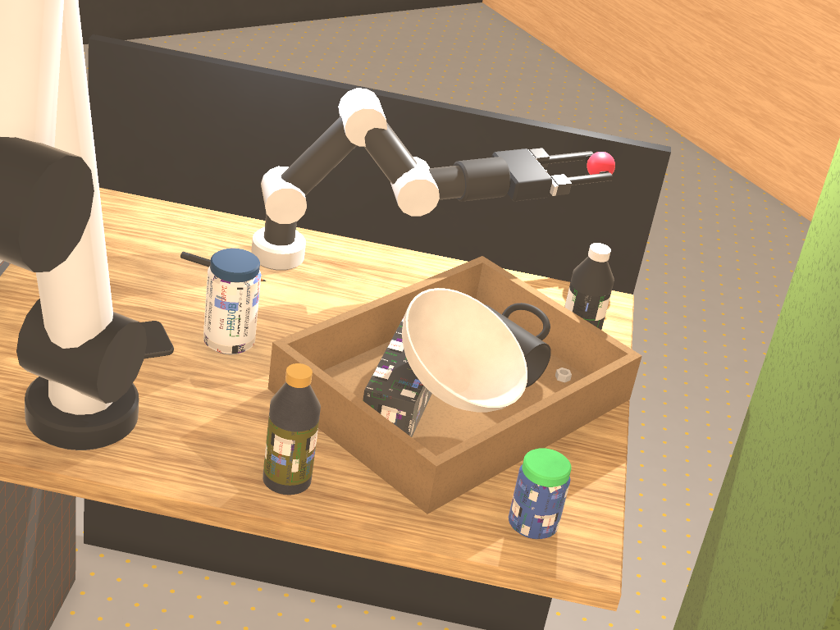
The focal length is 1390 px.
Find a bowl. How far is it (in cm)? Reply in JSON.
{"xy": [463, 351], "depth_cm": 183.9}
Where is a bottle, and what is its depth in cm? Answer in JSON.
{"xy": [591, 286], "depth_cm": 195.8}
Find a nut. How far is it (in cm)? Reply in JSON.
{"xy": [563, 375], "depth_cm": 193.0}
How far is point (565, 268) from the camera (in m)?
2.283
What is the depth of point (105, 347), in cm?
160.9
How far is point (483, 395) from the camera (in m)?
1.799
